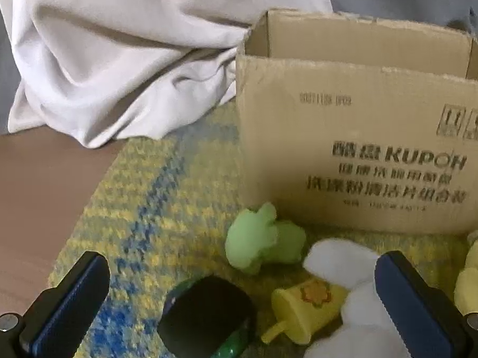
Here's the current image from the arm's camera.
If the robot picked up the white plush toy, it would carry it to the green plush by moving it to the left in the frame.
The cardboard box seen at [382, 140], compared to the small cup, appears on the right side in the image.
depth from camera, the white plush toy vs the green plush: closer
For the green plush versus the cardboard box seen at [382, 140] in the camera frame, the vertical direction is down.
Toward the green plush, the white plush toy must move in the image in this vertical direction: up.
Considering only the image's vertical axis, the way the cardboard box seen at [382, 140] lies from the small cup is up.
